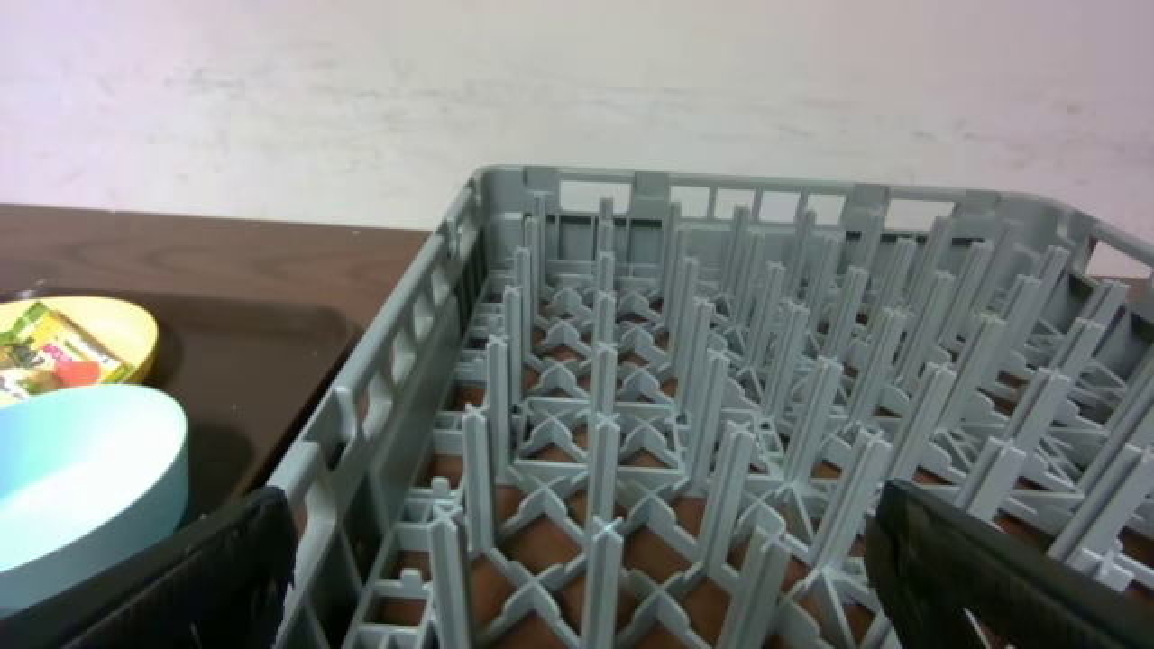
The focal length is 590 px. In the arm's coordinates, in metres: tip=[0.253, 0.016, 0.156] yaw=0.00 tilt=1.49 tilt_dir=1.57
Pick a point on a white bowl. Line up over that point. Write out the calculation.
White bowl: at (94, 457)
Spot straight below the gripper: below the picture
Error right in the picture ≈ -0.248 m
Error up in the picture ≈ 0.163 m
Picture right, in the arm's axes = (cos(yaw), sin(yaw)) = (cos(0.00), sin(0.00)) = (1.000, 0.000)
Picture up, in the arm's axes = (-sin(yaw), cos(yaw)) = (0.000, 1.000)
Move = error right * picture right + error up * picture up = -0.248 * (1.000, 0.000) + 0.163 * (0.000, 1.000) = (-0.248, 0.163) m
Target = tip + move = (0.253, 0.016) + (-0.248, 0.163) = (0.005, 0.179) m
Length of the move = sqrt((-0.248)^2 + 0.163^2) = 0.297 m
Lined up before the move (within 0.02 m)? 0.297 >= 0.02, so no
